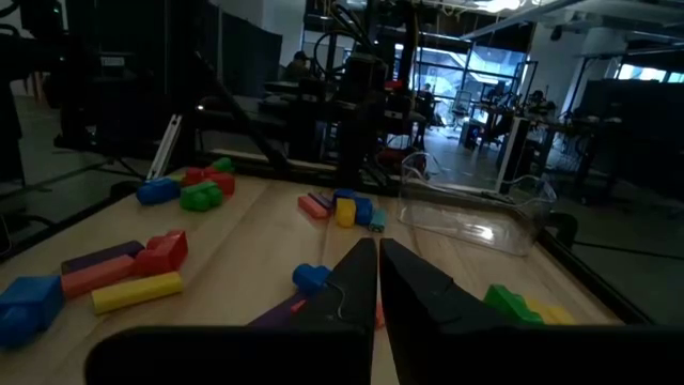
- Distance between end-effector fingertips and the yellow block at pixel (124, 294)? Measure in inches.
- 12.6 inches
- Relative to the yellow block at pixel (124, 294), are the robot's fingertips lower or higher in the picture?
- higher
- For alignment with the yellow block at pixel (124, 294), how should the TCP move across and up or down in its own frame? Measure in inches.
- 8.7 inches left, then 5.8 inches down
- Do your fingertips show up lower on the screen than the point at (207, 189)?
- yes
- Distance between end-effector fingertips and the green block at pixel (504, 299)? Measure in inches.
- 13.3 inches
